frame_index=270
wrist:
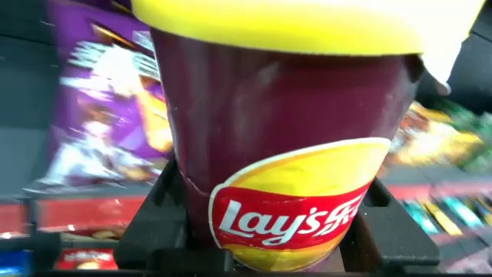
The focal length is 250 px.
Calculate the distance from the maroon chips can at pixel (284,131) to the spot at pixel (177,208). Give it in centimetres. 5.1 cm
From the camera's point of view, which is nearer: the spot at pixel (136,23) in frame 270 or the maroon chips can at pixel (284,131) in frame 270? the maroon chips can at pixel (284,131) in frame 270
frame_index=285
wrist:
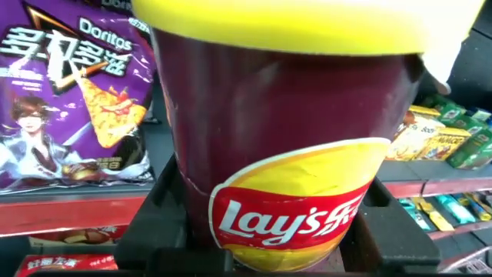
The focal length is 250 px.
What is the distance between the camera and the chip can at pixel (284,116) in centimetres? 4.9 cm
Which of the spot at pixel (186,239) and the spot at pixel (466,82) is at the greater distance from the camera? the spot at pixel (466,82)
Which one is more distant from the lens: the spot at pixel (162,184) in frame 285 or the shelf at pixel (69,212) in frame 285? the shelf at pixel (69,212) in frame 285
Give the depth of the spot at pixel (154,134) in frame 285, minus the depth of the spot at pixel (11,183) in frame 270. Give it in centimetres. 11.5 cm
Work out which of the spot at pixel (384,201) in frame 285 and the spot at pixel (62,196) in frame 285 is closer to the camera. the spot at pixel (384,201) in frame 285
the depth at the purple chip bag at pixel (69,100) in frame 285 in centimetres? 26.6 cm
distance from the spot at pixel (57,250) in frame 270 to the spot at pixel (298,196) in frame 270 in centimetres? 67.9 cm
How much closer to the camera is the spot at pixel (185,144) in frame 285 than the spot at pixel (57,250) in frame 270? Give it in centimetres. 47.7 cm
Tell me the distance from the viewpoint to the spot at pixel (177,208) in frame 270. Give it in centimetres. 8.3 cm
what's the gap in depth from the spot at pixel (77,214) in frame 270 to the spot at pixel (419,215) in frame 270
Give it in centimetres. 81.7 cm
